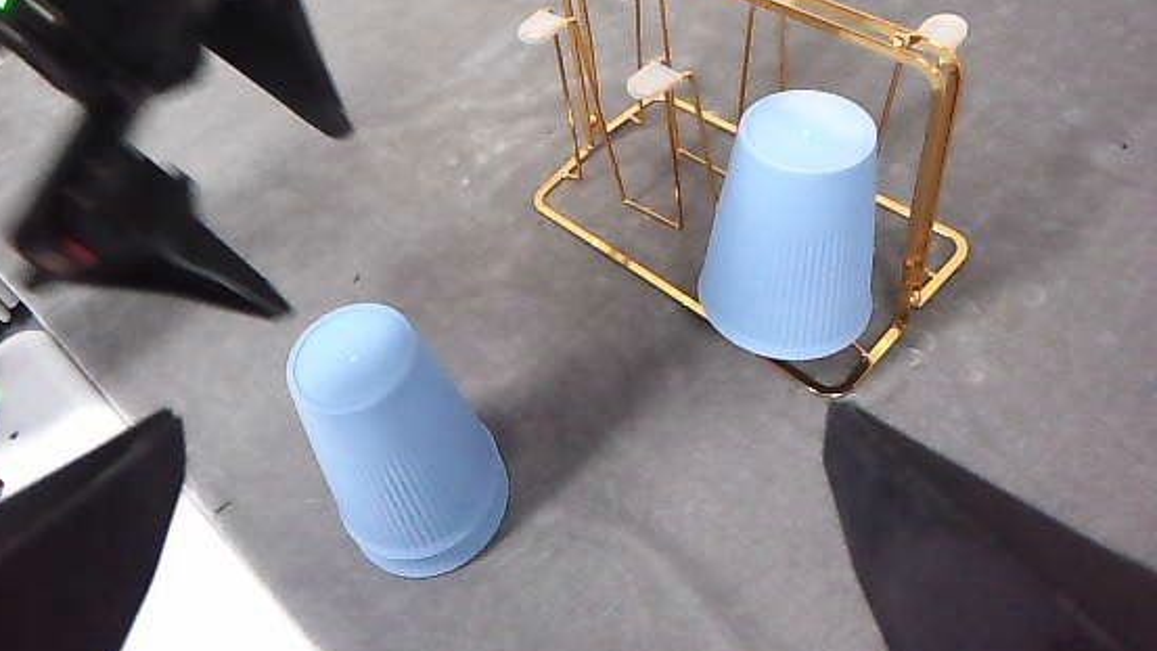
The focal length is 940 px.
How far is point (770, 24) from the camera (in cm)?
67.8
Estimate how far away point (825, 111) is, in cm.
40.6
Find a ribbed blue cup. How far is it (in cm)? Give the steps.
Position in the image: (411, 463)
Edge pixels: (321, 470), (469, 407)
Apparent size = √((469 - 321)² + (470 - 407)²) = 161 px
Real size ≈ 7.2 cm
Distance from the camera = focal length · real size / apparent size = 940 · 7.2 / 161 = 42.0 cm
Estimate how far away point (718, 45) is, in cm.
67.7
